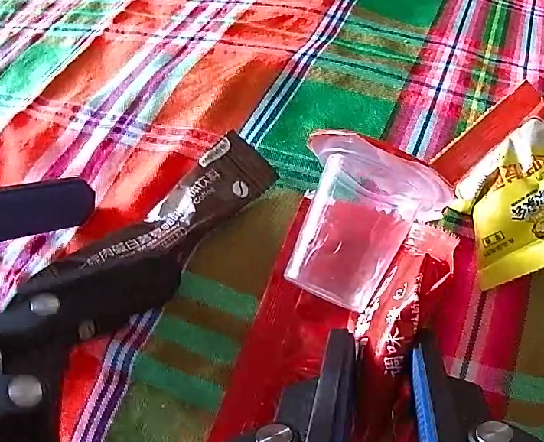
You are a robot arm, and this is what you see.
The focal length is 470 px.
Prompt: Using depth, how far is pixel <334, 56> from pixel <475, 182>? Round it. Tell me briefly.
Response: Somewhere around 0.10 meters.

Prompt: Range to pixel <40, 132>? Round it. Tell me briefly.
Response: 0.20 meters.

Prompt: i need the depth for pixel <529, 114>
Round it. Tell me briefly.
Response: Estimated at 0.14 meters.

